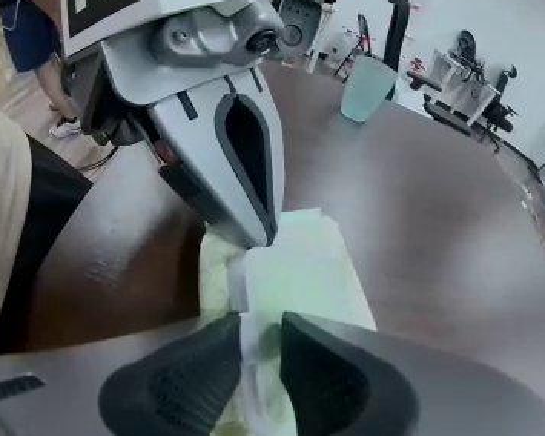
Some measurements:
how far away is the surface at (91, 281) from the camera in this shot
158 millimeters, roughly.
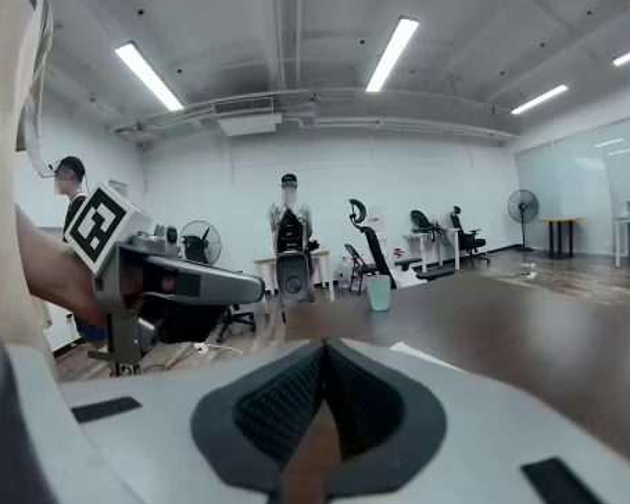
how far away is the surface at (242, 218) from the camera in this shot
3407 millimeters, roughly.
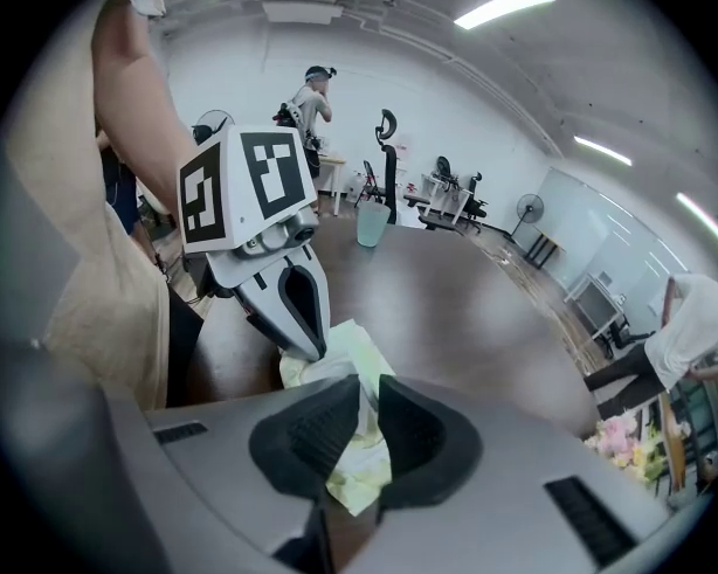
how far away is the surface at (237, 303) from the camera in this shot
260 millimeters, roughly.
